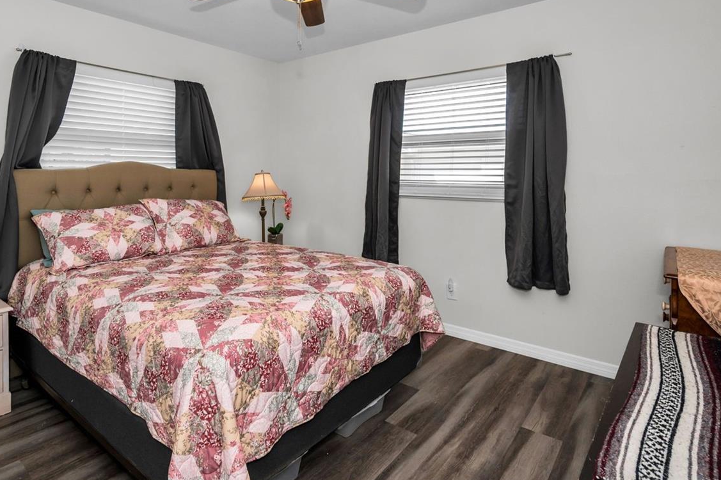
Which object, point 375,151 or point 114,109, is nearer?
point 114,109

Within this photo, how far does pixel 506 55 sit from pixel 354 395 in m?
2.62

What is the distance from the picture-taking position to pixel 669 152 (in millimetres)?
2874

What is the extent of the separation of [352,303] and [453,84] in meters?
2.24

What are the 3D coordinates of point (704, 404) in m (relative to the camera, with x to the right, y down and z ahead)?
(0.81, 0.39, 1.22)

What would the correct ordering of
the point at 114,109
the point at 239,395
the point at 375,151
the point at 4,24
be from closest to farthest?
1. the point at 239,395
2. the point at 4,24
3. the point at 114,109
4. the point at 375,151

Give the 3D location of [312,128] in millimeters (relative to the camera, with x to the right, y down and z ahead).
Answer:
(-509, -1144, 4313)

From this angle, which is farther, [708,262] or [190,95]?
[190,95]

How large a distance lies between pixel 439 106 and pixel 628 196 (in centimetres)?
145

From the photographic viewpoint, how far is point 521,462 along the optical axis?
2.24 meters

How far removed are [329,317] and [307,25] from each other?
5.27ft

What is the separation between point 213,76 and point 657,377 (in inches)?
149

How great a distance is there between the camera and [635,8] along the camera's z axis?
2.84 m

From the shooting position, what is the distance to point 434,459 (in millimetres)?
2214

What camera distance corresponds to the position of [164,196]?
3385 mm

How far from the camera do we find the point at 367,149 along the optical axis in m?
3.98

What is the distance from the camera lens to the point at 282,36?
3577 millimetres

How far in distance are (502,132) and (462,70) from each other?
1.92 ft

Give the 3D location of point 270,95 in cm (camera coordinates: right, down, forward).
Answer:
(-98, -155, 443)

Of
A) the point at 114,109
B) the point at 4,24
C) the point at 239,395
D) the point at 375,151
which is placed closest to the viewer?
the point at 239,395

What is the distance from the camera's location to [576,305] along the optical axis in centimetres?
328

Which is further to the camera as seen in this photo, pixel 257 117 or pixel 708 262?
pixel 257 117

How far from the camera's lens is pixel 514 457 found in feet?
7.44
